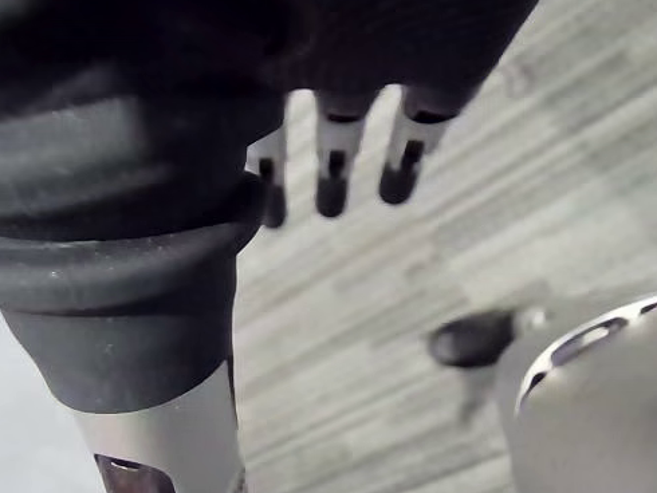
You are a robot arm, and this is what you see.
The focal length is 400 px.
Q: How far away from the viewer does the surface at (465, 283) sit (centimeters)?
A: 57.7 cm
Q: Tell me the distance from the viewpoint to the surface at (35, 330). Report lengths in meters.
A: 0.059 m
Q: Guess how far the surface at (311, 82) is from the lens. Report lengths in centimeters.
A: 9.2 cm
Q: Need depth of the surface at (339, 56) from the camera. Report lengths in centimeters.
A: 8.4 cm
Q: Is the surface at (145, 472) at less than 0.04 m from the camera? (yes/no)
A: No
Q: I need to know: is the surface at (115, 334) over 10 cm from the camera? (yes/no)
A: No
